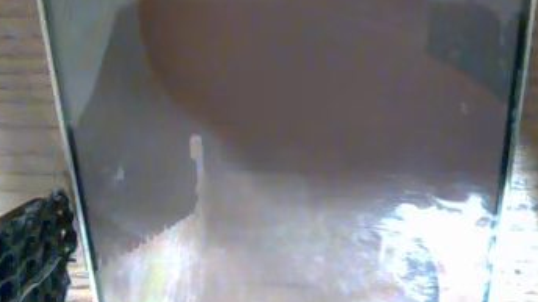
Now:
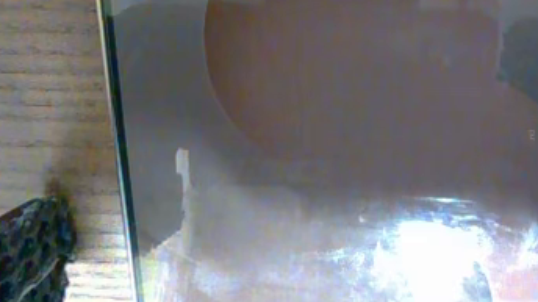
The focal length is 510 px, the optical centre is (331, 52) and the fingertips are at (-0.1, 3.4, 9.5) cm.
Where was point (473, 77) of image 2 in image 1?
[408, 53]
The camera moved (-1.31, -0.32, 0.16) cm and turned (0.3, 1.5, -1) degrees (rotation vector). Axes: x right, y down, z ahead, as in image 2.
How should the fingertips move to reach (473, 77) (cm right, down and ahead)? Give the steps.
In image 1: (408, 53)
Lens distortion: small
Corrected for the turn = (408, 53) rotated by (-0.3, -1.5, 1) degrees = (394, 57)
Parallax in x = 394 - 473 = -79 px
Pixels from centre = 394 - 331 = 63 px
Depth = (focal length · move right - pixels from centre · move ahead) / parallax = (510 · (-1.31) - 63 · 0.16) / (-79) = (-668.1 - 10.08) / (-79) = -678.18 / (-79) = 8.6 cm
Right of the camera = (x - centre x) · depth / focal length = (473 - 331) · 8.6 / 510 = 2.4 cm
Down from the camera = (y - centre y) · depth / focal length = (77 - 52) · 8.6 / 510 = 0.4 cm
From the fingertips = (right, down, depth) - fingertips = (2.4, 0.4, 8.6) - (-0.1, 3.4, 9.5) = (2.5, -3.0, -0.9) cm
Between the fingers? no
